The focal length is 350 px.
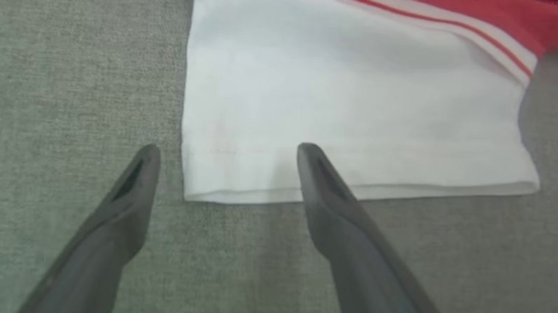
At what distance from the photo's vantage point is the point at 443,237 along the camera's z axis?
13.1 centimetres

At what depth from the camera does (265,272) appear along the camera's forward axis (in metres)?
0.110

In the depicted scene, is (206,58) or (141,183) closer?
(141,183)

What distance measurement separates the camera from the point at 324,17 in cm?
13.2

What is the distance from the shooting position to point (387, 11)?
0.145 meters

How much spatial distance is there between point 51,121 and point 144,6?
5.8 centimetres

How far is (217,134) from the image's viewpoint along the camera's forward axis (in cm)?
11.5

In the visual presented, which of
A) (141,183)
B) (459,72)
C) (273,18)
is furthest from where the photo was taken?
(459,72)

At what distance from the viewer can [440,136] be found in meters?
0.143

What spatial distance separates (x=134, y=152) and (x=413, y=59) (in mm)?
115

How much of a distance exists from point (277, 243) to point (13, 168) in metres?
0.085

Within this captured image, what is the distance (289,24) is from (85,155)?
0.288 feet

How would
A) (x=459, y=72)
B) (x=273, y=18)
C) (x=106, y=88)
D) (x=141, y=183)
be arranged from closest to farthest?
(x=141, y=183) < (x=106, y=88) < (x=273, y=18) < (x=459, y=72)

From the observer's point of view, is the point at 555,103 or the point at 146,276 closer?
the point at 146,276

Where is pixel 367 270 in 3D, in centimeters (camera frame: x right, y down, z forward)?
(1.7, 2.3, 7.2)

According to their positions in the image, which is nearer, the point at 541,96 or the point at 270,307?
the point at 270,307

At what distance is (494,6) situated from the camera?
0.526 ft

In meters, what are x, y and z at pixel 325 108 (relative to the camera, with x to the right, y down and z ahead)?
(0.017, -0.018, 0.133)

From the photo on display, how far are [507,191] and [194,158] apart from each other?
0.121 metres

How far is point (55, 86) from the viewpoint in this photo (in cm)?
10.0

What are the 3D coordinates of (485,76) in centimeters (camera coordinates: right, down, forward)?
(8.7, -3.4, 15.5)

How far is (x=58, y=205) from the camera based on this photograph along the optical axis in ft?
0.303

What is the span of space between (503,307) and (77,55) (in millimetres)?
175
